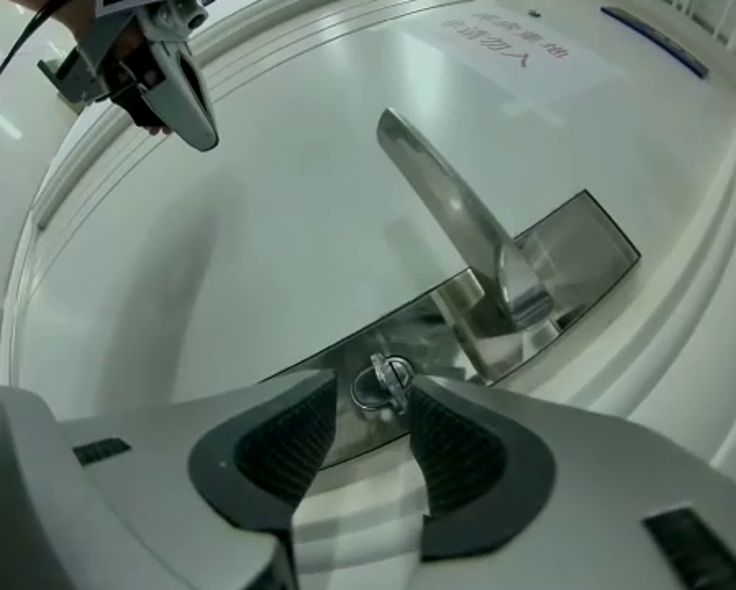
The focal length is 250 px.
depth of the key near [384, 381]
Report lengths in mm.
147mm
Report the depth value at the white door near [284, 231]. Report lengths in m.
0.198m
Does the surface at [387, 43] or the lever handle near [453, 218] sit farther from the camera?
the surface at [387, 43]
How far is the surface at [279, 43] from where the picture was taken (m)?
0.316m
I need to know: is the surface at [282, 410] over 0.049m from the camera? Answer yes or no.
yes
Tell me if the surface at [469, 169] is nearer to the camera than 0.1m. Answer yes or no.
no
